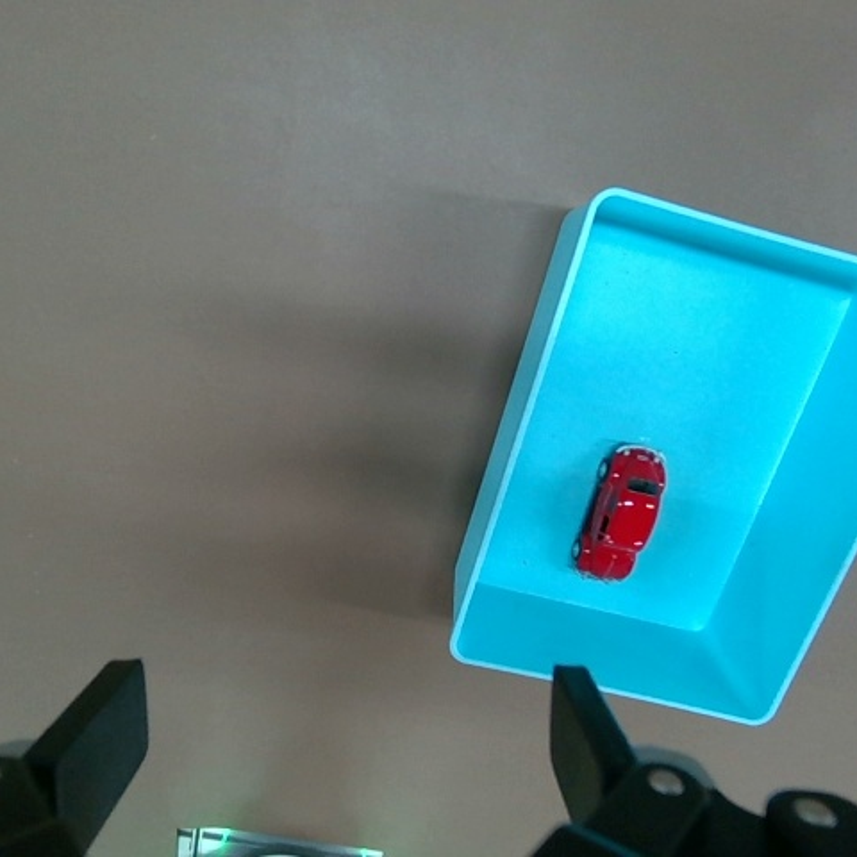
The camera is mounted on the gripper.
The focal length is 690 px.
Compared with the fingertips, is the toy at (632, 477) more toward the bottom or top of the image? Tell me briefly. The toy at (632, 477) is closer to the top edge than the fingertips.
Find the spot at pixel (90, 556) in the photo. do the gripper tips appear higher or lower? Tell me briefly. In the photo, the gripper tips appear lower than the spot at pixel (90, 556).
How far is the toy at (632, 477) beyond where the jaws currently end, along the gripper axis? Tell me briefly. 34.5 centimetres or so.
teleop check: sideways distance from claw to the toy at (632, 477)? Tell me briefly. Probably 18.6 centimetres to the right.
